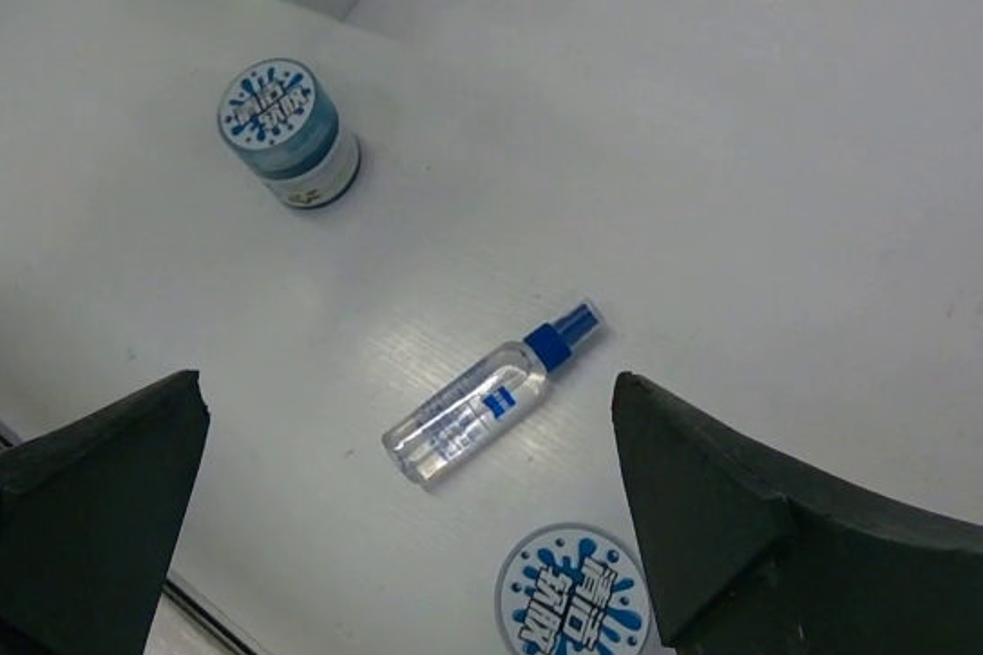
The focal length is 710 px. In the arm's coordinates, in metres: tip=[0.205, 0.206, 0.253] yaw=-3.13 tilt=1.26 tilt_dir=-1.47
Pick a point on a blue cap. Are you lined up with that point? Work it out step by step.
Blue cap: pixel (553, 341)
Where the gripper would land, going straight down: (544, 503)
Gap right in the image ≈ 0.011 m
Gap up in the image ≈ 0.077 m
Image right, in the arm's axes = (cos(yaw), sin(yaw)) = (cos(-3.13), sin(-3.13)) = (-1.000, -0.012)
Image up, in the arm's axes = (-sin(yaw), cos(yaw)) = (0.012, -1.000)
Move = gap right * image right + gap up * image up = 0.011 * (-1.000, -0.012) + 0.077 * (0.012, -1.000) = (-0.010, -0.077) m
New position = tip + move = (0.205, 0.206) + (-0.010, -0.077) = (0.195, 0.129) m
Length of the move = sqrt((-0.010)^2 + (-0.077)^2) = 0.078 m
Lined up (within 0.02 m)? 0.078 >= 0.02, so no
